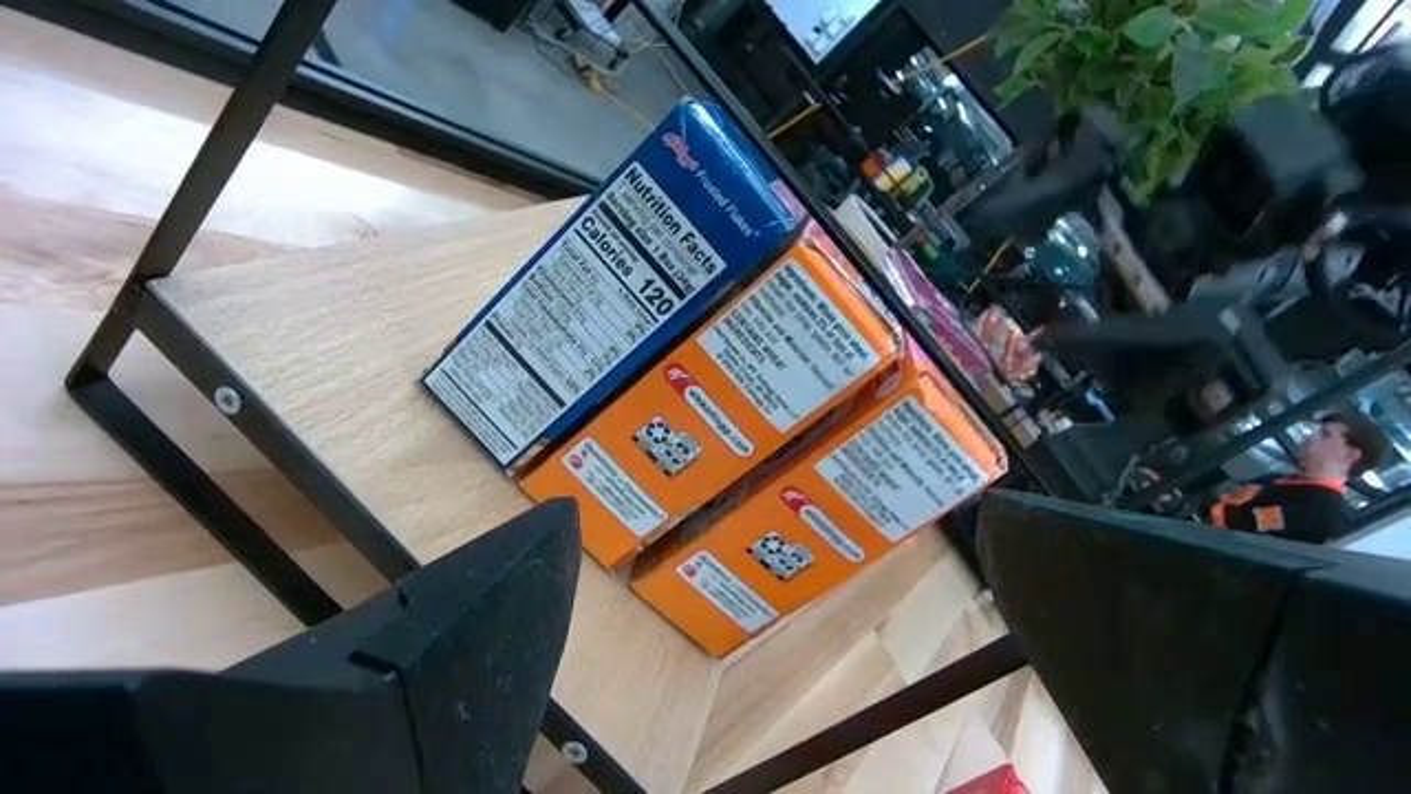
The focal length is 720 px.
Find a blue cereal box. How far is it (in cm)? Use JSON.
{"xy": [684, 223], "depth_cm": 17.4}
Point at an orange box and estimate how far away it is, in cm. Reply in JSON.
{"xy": [874, 477], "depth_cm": 19.7}
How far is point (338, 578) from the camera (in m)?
0.221
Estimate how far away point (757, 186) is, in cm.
16.9
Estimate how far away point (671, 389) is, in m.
0.196
